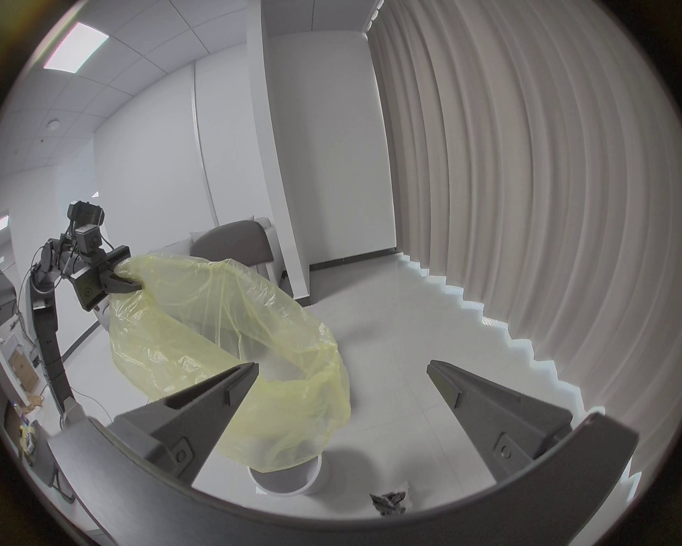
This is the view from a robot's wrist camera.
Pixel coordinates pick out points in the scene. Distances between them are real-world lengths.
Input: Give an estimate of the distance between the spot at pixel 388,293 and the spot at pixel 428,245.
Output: 58.7 centimeters
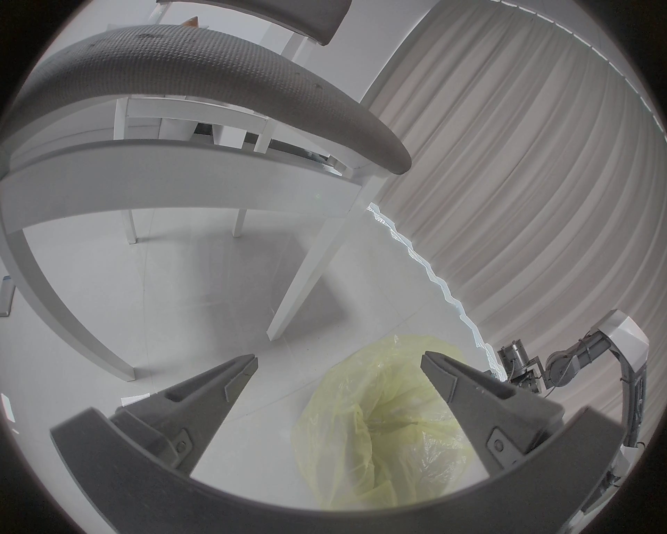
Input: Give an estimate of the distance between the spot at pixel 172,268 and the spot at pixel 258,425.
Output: 43.2 centimeters
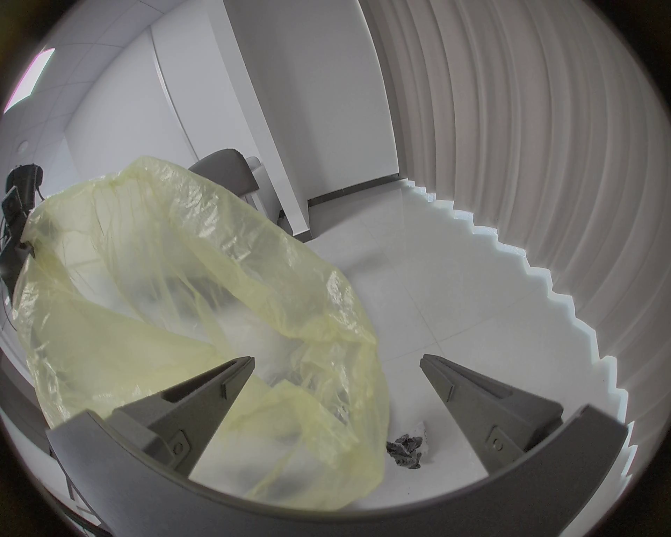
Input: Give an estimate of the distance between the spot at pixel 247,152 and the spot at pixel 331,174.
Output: 87.9 centimeters
